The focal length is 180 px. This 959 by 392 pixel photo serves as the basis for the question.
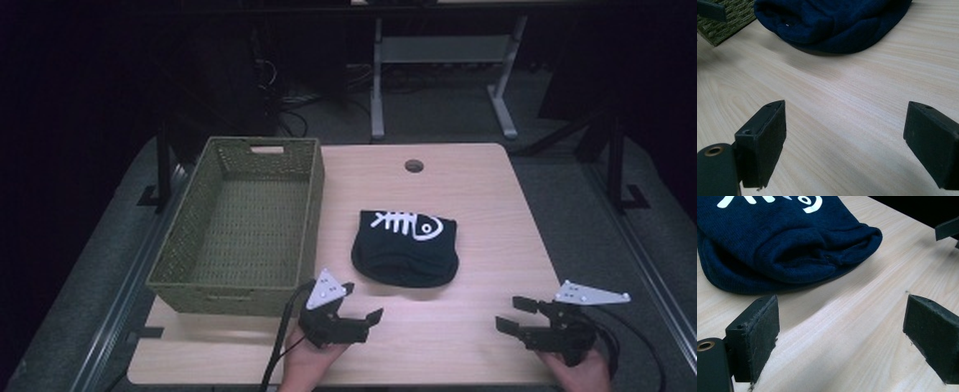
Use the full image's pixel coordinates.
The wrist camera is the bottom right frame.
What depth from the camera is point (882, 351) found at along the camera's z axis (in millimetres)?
159

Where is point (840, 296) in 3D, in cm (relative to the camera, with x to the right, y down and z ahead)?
(1.4, 0.3, 19.4)

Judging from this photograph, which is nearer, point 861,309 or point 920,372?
point 920,372

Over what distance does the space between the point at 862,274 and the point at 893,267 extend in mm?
58

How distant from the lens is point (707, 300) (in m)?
0.160

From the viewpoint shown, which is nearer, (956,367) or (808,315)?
(956,367)

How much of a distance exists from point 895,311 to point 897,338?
0.112ft

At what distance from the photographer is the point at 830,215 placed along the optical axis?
0.255m

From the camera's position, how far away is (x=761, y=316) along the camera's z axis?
0.075 meters

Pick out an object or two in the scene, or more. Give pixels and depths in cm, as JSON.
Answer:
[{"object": "beanie", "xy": [780, 245], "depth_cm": 14.5}]

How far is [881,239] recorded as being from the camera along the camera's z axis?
0.218 m

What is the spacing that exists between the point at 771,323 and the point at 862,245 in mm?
163

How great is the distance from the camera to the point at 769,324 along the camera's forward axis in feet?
0.269

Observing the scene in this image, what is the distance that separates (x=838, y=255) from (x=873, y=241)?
0.052 meters

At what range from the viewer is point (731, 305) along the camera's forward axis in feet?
0.527

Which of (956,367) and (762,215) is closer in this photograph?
(956,367)

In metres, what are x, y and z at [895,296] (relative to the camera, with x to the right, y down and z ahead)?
(0.080, 0.002, 0.212)

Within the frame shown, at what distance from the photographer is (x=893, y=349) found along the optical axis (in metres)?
0.163
